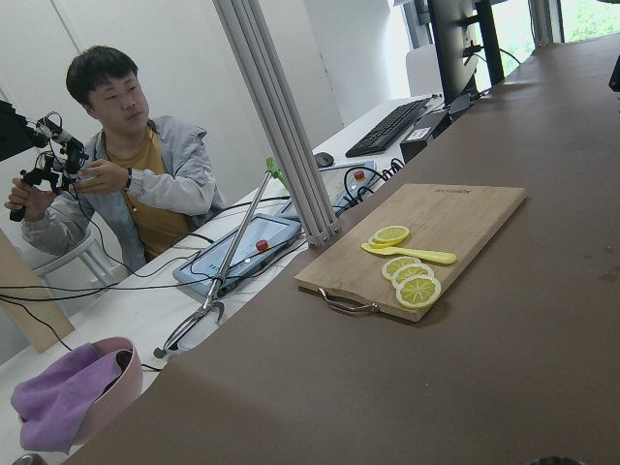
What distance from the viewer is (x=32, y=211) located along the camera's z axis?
1.172 meters

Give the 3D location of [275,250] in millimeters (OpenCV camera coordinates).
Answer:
(-81, 36, 1050)

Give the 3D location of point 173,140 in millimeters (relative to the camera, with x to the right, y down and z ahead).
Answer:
(-455, -314, 1501)

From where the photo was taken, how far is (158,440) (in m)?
0.545

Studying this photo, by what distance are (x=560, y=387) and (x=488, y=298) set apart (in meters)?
0.152

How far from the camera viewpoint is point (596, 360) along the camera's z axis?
17.11 inches

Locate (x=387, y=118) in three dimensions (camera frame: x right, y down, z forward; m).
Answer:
(0.290, -0.436, 1.688)

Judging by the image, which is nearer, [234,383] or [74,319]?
[234,383]

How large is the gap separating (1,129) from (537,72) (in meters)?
1.386

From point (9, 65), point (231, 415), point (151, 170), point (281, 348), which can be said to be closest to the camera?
point (231, 415)

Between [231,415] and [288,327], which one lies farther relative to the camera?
[288,327]

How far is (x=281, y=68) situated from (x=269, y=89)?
42mm

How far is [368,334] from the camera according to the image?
1.899 feet

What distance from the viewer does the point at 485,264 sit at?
0.620 metres

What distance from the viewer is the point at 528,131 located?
95.4cm

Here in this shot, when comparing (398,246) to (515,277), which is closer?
(515,277)

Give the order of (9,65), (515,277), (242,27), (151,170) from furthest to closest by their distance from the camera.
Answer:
(9,65), (151,170), (242,27), (515,277)

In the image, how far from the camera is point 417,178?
37.04 inches

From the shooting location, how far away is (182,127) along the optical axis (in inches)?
60.30

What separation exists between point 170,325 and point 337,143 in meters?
1.007

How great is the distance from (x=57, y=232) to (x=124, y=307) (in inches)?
15.84

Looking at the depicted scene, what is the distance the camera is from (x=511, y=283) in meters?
0.570

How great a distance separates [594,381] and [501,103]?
36.13 inches
